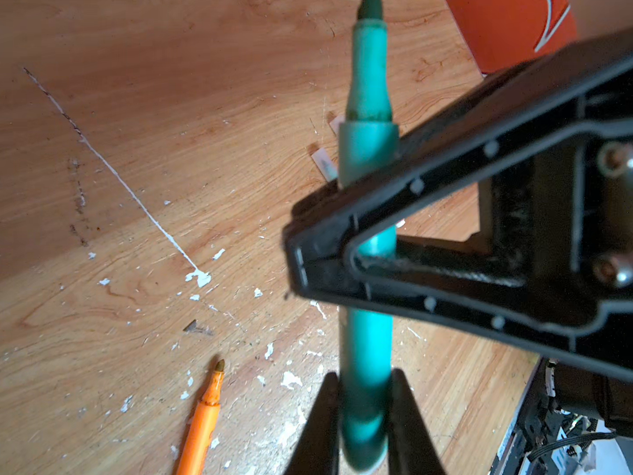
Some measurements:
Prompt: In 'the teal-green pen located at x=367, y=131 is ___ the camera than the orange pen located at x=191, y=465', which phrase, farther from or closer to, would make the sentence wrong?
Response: farther from

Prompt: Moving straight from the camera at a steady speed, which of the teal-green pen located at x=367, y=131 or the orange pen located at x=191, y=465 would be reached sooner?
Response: the teal-green pen

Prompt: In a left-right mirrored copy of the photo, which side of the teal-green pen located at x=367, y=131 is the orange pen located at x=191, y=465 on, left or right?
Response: right

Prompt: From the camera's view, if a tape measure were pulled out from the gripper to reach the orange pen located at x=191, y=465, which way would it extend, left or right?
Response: left

